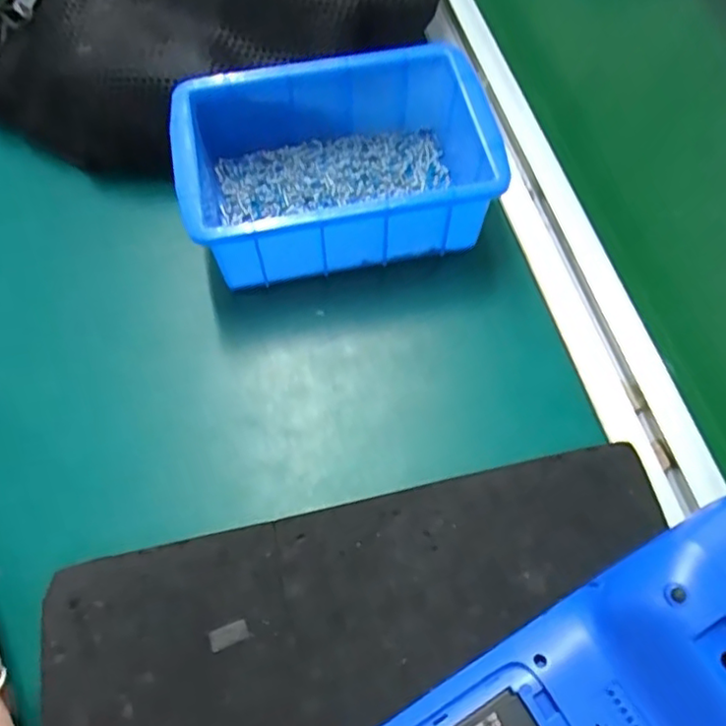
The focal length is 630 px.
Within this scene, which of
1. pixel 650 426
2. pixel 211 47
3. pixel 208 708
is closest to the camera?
pixel 208 708

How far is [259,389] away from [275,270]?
60 mm

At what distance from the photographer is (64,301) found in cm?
32.4

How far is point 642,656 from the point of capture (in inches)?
8.02

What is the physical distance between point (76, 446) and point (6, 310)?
0.090 m

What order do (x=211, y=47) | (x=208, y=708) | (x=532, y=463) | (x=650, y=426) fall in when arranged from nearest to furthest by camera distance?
1. (x=208, y=708)
2. (x=532, y=463)
3. (x=650, y=426)
4. (x=211, y=47)

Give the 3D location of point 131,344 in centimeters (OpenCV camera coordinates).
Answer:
(-11.5, -0.9, 31.2)

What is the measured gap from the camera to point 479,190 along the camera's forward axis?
0.930ft

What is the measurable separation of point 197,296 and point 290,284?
0.048m

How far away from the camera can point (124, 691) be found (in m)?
0.233

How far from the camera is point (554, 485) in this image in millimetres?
267

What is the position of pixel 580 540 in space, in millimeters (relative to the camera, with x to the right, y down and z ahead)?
(88, 72, 256)

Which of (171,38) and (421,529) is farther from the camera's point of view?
(171,38)

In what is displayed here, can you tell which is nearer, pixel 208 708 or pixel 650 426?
pixel 208 708

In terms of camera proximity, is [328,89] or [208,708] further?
[328,89]

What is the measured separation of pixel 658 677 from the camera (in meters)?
0.200

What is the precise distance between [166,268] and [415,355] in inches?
5.41

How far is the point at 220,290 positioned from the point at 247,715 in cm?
19.3

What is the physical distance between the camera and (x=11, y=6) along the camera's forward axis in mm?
314

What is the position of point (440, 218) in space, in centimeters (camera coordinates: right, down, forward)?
(3.6, -6.8, 29.6)

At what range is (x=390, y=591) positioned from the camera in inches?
9.90

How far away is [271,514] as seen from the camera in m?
0.266

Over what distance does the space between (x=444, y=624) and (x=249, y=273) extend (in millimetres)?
180
